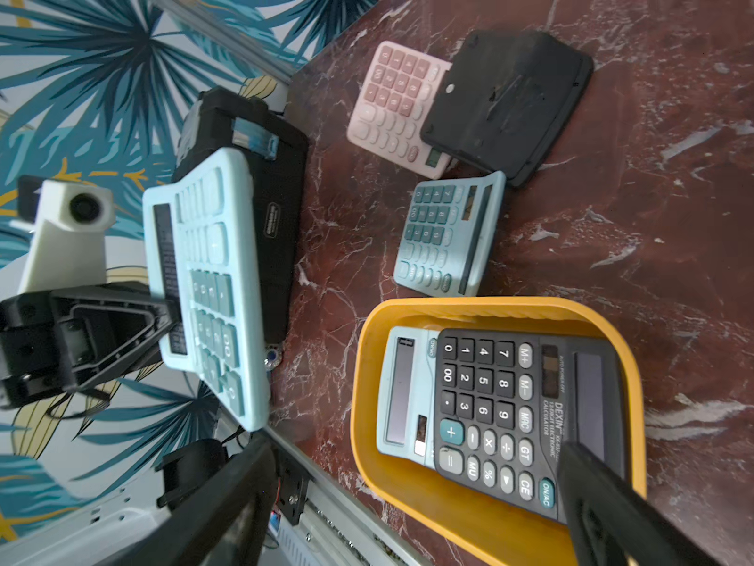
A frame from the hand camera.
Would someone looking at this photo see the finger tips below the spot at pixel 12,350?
Yes.
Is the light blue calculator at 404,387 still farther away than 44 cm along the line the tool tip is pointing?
no
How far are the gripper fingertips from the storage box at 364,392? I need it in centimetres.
Roughly 24.7 cm.
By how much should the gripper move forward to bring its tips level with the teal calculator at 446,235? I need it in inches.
Roughly 10.0 in.
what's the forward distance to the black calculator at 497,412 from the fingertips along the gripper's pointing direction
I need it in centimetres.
11.7 cm along the approach axis.
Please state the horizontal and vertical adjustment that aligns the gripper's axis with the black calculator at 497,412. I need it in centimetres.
You'd move 6.5 cm right and 11.1 cm down.
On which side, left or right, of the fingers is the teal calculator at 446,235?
right
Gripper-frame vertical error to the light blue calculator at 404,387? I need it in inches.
Shift 5.8 in down.
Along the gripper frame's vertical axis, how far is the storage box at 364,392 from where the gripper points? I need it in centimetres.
It's 15.8 cm down in the gripper's frame.
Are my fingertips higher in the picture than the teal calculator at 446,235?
No.
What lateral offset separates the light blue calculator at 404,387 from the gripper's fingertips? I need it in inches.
Should be 0.4 in left.
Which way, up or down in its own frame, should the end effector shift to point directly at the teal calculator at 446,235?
Go down.
